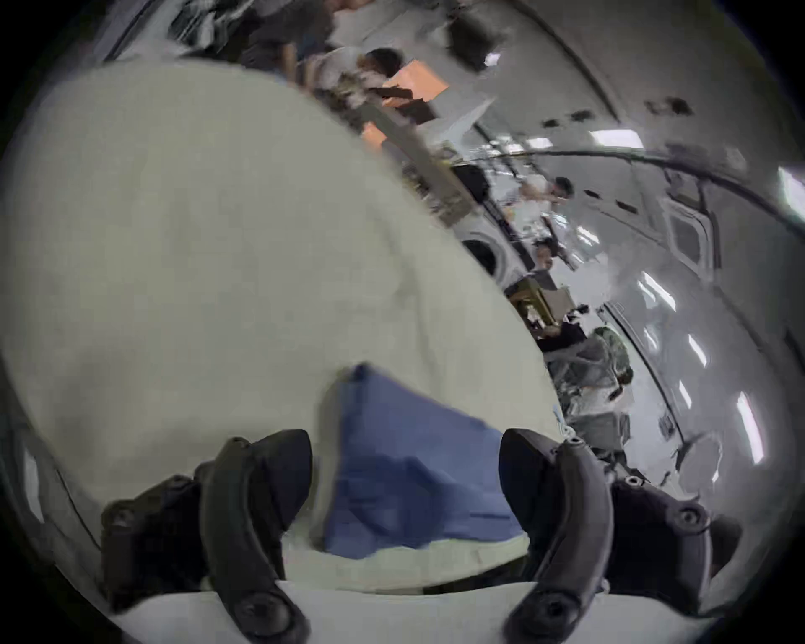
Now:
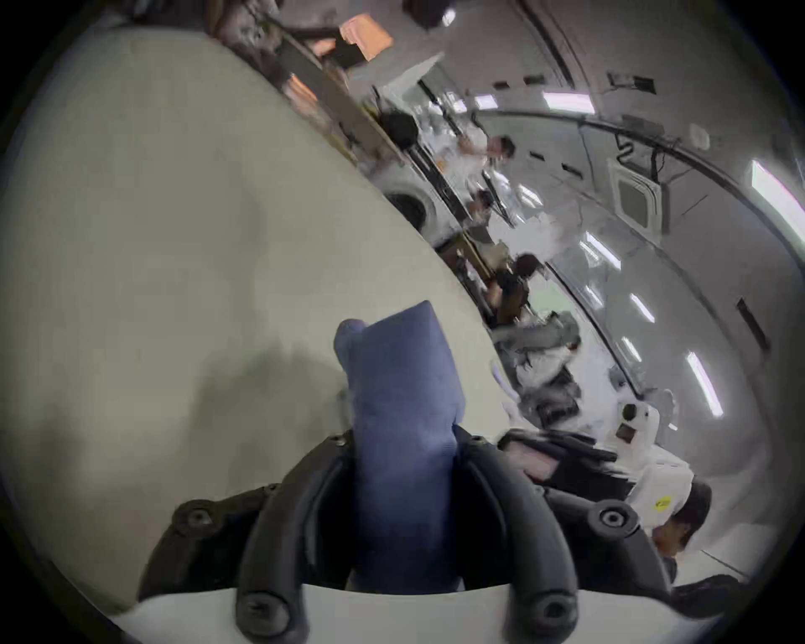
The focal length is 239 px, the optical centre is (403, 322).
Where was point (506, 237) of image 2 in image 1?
[567, 281]
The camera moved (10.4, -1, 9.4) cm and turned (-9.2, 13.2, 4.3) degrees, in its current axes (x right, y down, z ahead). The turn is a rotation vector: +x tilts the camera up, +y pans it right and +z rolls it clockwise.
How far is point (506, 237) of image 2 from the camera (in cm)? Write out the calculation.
Match in image 1: (567, 281)
Lens distortion: too large to triangulate
Estimated depth: about 666.3 cm
